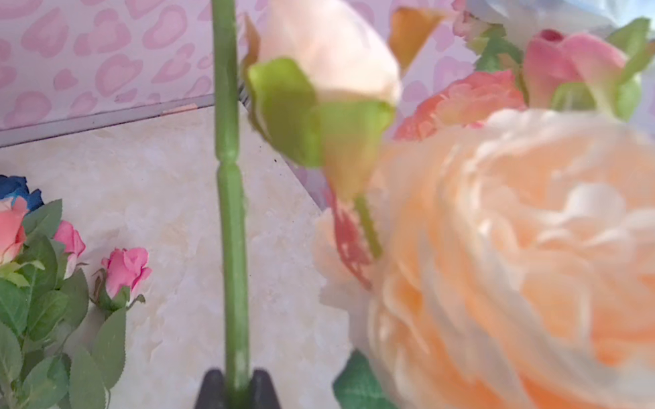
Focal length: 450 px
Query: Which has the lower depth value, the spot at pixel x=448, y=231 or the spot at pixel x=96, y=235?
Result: The spot at pixel x=448, y=231
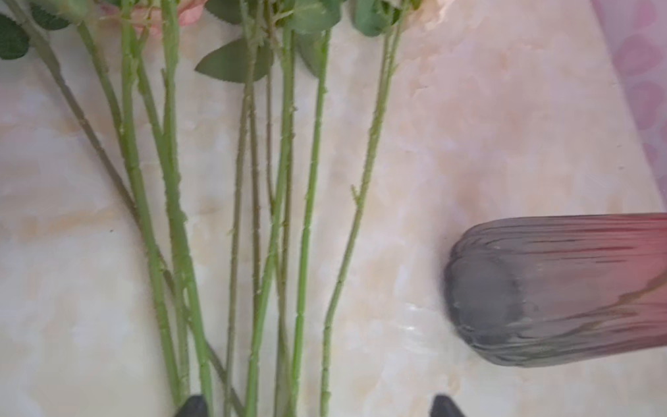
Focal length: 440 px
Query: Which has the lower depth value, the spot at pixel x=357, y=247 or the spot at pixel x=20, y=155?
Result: The spot at pixel x=20, y=155
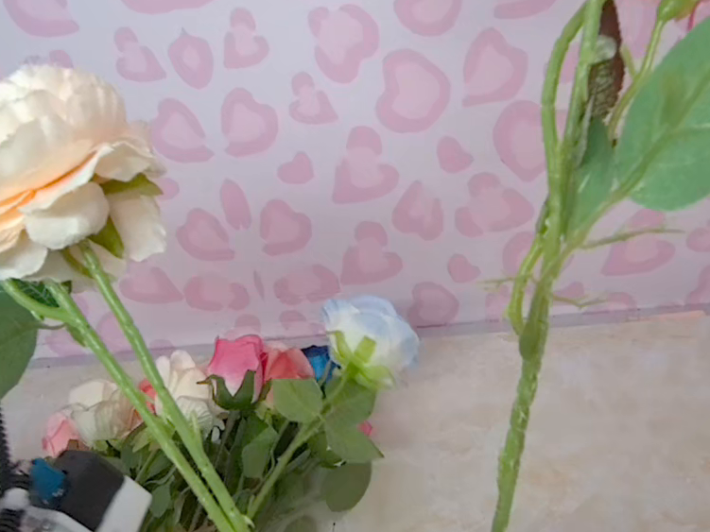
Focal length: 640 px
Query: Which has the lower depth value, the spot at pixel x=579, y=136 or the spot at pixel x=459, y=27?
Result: The spot at pixel x=579, y=136
